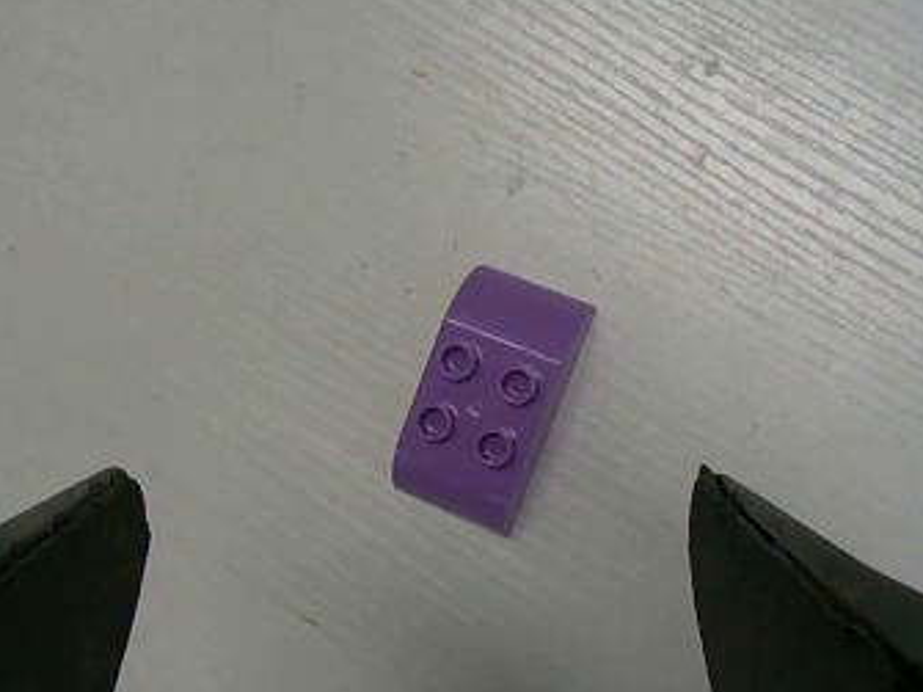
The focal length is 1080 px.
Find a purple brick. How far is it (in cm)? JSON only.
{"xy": [511, 334], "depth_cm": 26.1}
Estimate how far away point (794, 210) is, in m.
0.261
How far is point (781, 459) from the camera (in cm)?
26.2
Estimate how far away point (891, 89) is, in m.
0.255
